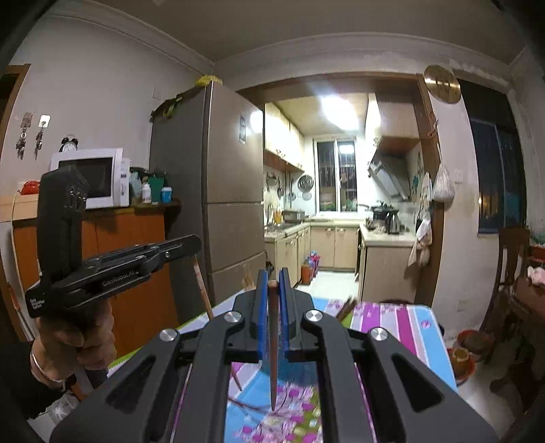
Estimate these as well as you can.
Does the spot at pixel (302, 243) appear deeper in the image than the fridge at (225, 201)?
yes
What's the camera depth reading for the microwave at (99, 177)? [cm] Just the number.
60
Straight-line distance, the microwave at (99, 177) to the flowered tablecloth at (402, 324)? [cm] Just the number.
122
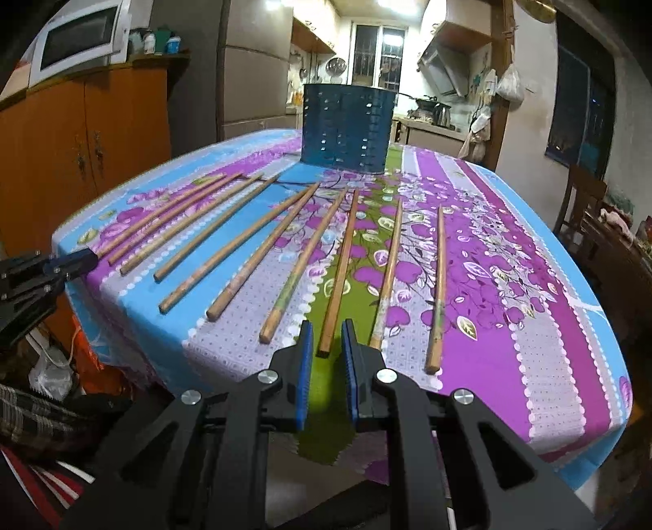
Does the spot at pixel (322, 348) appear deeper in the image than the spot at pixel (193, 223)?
no
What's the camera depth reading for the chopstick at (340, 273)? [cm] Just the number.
17
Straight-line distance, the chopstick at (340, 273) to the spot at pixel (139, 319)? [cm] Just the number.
14
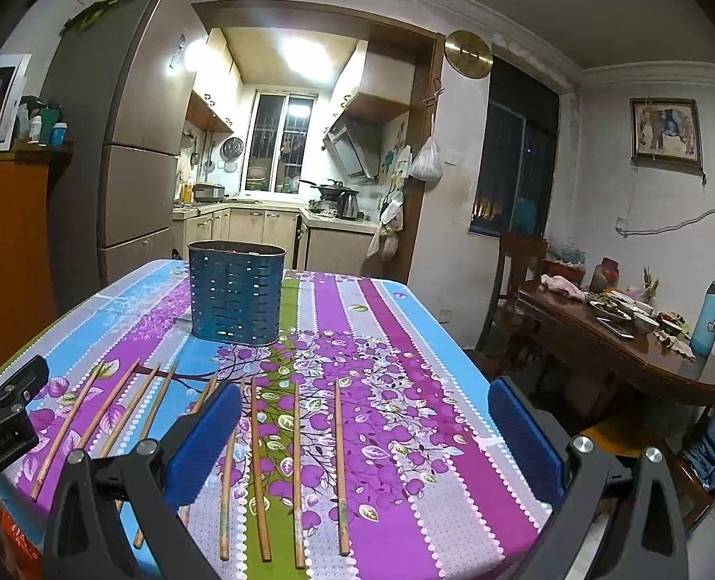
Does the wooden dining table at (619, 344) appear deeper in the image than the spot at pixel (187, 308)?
yes
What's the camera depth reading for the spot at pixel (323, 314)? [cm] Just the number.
58
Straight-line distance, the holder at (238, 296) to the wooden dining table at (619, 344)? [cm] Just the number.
95
